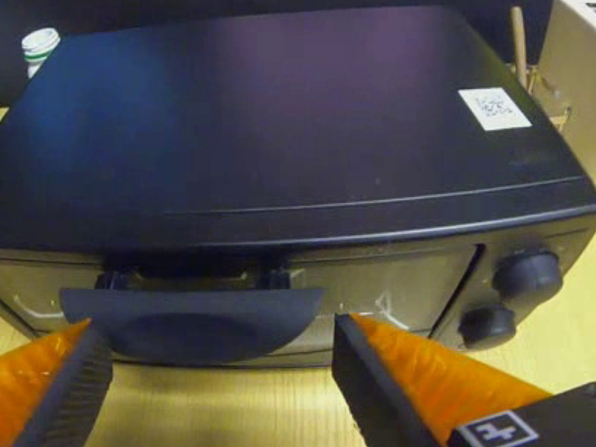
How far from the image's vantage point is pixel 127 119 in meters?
0.245

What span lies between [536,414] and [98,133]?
0.793ft

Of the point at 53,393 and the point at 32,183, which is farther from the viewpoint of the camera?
the point at 32,183

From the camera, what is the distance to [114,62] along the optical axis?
0.943 ft

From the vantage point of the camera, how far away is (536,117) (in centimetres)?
23.1

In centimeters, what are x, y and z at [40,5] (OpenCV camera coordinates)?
(-40.8, -38.8, 60.5)

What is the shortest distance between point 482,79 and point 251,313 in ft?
0.648

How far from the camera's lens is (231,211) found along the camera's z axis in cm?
19.9

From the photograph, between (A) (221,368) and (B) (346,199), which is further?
(A) (221,368)

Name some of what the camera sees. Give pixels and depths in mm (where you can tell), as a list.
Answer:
- black toaster oven [269,136]: 231 mm
- green-capped jar [40,48]

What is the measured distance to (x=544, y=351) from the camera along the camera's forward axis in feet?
1.089

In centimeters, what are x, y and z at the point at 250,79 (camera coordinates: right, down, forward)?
(-2.6, -9.5, 26.4)

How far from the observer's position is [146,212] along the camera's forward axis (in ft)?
0.656

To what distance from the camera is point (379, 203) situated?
0.199 meters

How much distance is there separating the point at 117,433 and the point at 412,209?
0.902ft

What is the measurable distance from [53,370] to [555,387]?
0.343 meters

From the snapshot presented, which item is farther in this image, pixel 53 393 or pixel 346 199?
pixel 346 199

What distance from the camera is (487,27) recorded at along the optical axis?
0.759 metres
